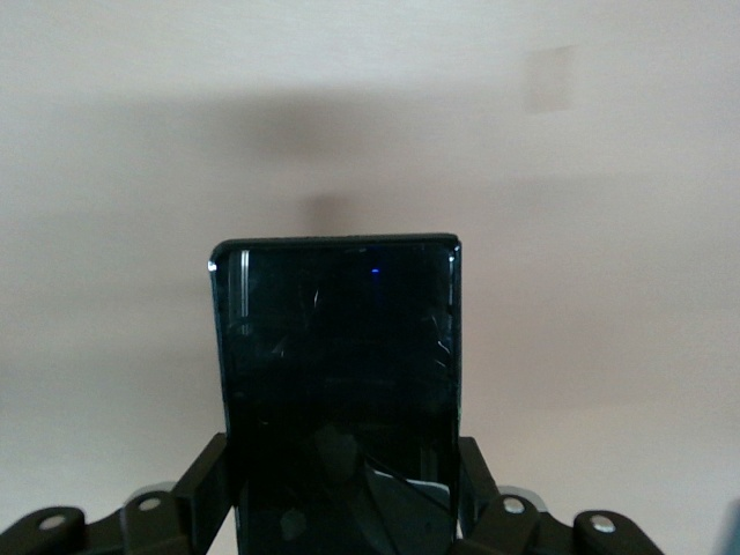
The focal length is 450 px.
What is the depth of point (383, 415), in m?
0.132
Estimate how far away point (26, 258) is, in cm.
23.8
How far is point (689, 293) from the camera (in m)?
0.289
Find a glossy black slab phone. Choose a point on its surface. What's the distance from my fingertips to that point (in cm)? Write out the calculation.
Where the fingertips would meet: at (345, 452), depth: about 16.4 cm
Glossy black slab phone: at (338, 328), depth: about 12.7 cm
Forward = object depth - fingertip depth = 12.7 - 16.4 = -3.7 cm
Right of the fingertips: about 0.0 cm
Down from the fingertips: about -4.9 cm
Straight-line distance = sqrt(forward^2 + right^2 + down^2) = sqrt((-3.7)^2 + 0.0^2 + (-4.9)^2) = 6.1 cm
